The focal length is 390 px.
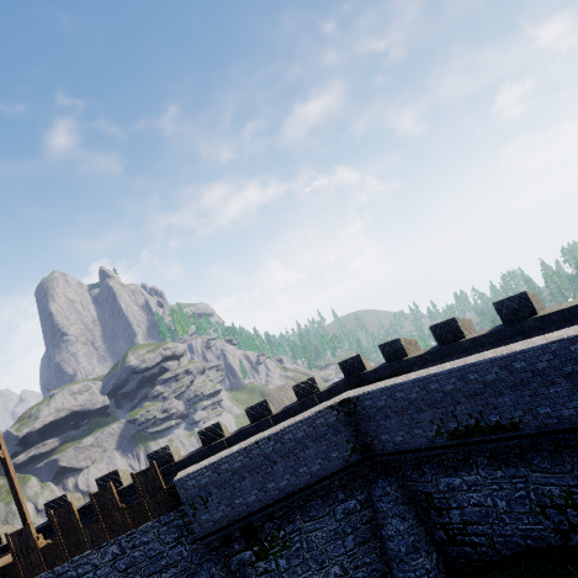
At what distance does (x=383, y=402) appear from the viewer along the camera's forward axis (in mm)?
15943

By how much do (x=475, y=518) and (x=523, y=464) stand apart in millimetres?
3370

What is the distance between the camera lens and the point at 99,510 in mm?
17071

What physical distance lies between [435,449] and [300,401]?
26.7ft

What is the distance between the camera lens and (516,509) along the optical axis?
13.9m

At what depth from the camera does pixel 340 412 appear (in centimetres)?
1717

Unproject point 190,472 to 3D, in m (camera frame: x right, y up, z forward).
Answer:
(-4.28, -7.97, 16.89)

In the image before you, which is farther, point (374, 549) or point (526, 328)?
point (374, 549)

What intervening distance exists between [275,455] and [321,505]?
9.85 ft

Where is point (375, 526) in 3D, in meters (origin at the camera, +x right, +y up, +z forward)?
(3.68, -10.27, 17.05)

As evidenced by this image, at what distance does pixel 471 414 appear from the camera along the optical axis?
45.1ft

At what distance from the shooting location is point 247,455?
55.6 feet

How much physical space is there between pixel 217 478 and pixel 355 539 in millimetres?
6464

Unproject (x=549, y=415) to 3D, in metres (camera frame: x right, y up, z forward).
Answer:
(7.89, -3.90, 12.22)

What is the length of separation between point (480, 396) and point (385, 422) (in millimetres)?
4088

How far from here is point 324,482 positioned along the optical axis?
55.5 ft

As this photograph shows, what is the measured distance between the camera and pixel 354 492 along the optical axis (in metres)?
17.2

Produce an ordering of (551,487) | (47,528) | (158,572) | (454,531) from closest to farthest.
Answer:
(551,487), (454,531), (158,572), (47,528)

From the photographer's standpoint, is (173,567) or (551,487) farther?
(173,567)

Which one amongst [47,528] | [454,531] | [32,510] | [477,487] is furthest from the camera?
[32,510]

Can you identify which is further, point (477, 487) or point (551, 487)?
point (477, 487)

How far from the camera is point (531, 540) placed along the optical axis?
13.8 m

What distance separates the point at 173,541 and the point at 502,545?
1312 cm
